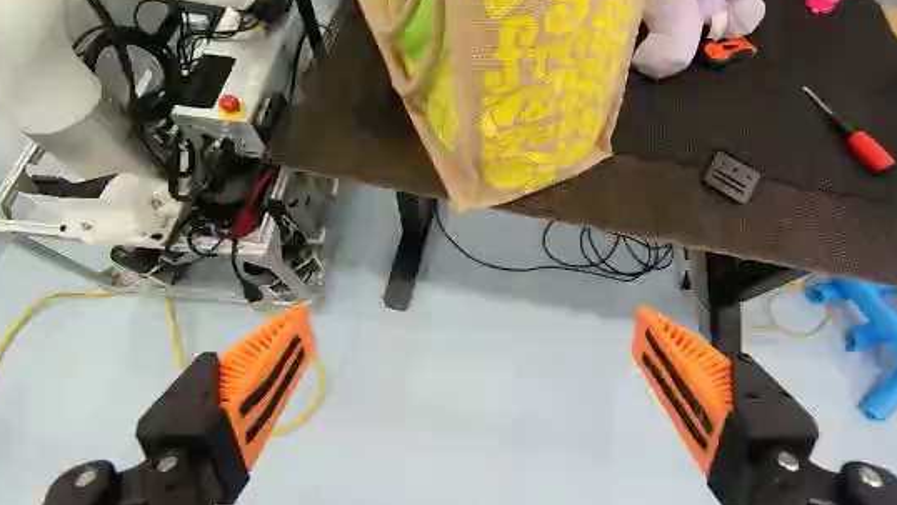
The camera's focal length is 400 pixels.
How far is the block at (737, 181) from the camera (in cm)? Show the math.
Actual span ~ 6.0 cm
Edges: (709, 166), (753, 190)
Span in the image = sqrt((753 - 709)**2 + (190 - 166)**2) = 50 px
Distance from the camera = focal length * actual span / span in the image = 400 * 6.0 / 50 = 48.0 cm
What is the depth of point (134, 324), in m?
0.966
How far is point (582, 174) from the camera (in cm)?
49.4
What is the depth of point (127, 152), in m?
0.582
